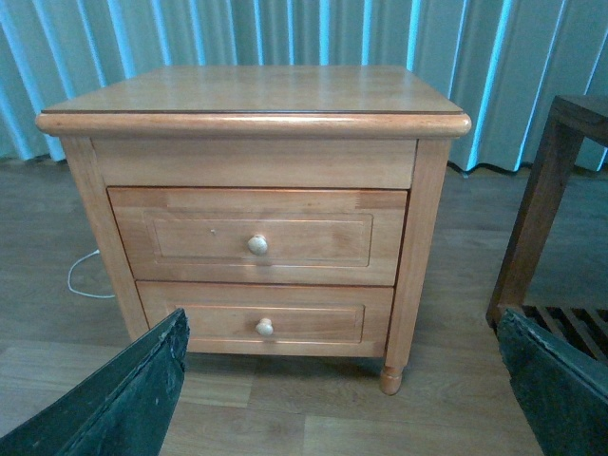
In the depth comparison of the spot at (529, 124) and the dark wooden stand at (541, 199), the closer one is the dark wooden stand at (541, 199).
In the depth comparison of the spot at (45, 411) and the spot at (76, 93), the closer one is the spot at (45, 411).
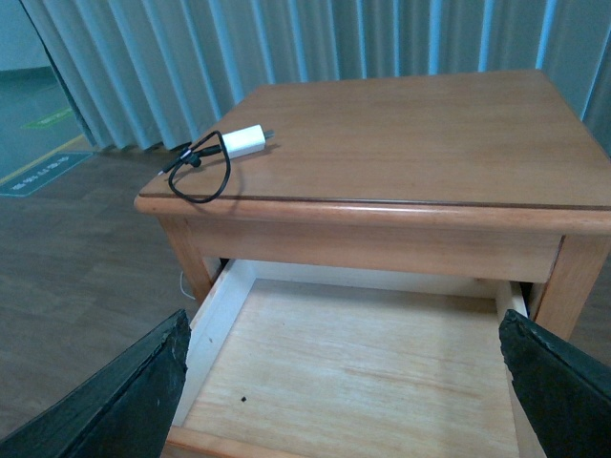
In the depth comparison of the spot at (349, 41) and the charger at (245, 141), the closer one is the charger at (245, 141).
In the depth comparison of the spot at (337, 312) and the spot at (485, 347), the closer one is the spot at (485, 347).
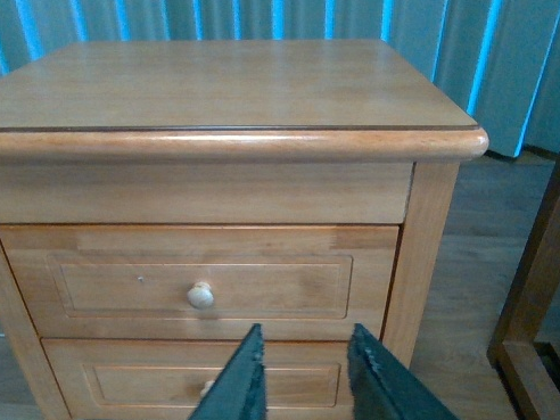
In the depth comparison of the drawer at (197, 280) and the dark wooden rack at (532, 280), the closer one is the drawer.
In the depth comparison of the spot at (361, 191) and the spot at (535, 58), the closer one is the spot at (361, 191).
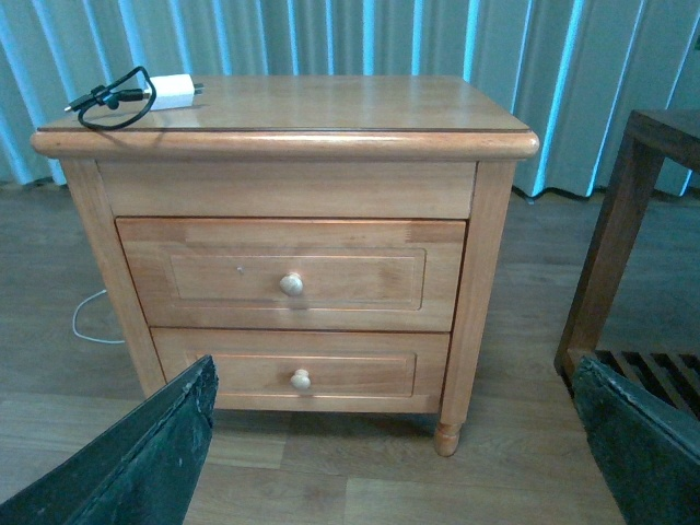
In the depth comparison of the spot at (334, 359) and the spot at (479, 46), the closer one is the spot at (334, 359).
